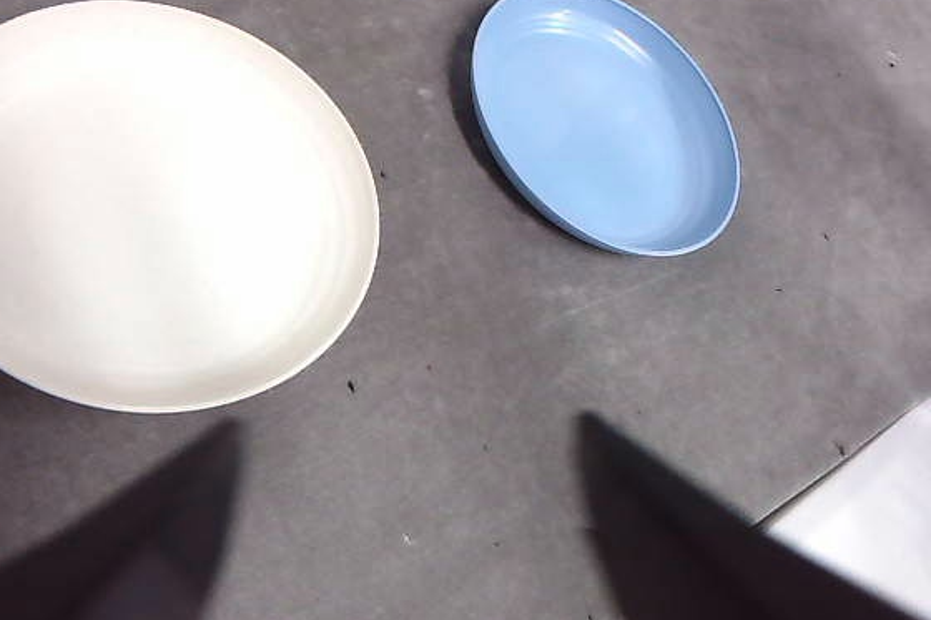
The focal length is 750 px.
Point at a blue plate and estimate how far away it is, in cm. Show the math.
Pixel: (604, 122)
Edge pixels: (490, 9), (716, 235)
Size in pixels = sqrt((716 - 490)**2 + (235 - 9)**2) = 320 px
True size ~ 20.0 cm
Distance from the camera = focal length * true size / size in pixels = 750 * 20.0 / 320 = 46.9 cm
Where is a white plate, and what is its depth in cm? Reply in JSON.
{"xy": [135, 203], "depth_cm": 34.9}
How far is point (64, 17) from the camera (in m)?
0.346
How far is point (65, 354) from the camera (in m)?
0.307
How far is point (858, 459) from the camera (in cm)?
47.5
